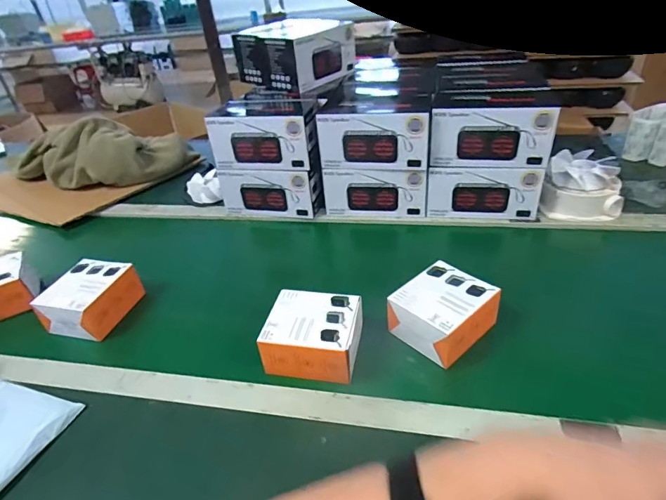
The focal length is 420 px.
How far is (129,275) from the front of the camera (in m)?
0.654

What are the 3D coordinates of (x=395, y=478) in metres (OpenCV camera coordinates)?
(0.041, 0.152, 0.278)

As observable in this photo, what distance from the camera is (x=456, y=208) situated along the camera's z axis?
2.516ft

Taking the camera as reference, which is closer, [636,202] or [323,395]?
[323,395]

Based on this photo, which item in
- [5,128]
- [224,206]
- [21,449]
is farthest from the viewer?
[5,128]

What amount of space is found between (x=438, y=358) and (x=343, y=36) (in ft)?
2.253

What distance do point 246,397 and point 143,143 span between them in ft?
2.472

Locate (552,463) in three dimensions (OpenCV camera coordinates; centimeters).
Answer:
(14.1, 13.7, 26.8)

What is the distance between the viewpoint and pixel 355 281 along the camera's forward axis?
33.81 inches

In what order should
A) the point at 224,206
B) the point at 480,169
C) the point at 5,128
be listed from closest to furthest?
the point at 480,169, the point at 224,206, the point at 5,128

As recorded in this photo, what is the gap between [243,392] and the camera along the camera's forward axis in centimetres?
50.8

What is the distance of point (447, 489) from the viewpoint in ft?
0.875

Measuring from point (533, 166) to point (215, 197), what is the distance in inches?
24.76

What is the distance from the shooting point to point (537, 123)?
0.657 m

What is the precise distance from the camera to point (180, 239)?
0.880 meters

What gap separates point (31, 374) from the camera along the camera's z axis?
57.1 cm

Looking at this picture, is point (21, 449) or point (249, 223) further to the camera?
point (249, 223)

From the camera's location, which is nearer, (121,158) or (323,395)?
(323,395)

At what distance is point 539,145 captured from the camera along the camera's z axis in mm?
670

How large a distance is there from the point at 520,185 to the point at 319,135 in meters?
0.360

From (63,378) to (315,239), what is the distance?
0.468 metres

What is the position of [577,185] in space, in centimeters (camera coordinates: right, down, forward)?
(42.2, -11.2, 72.3)

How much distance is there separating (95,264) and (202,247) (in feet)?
0.745
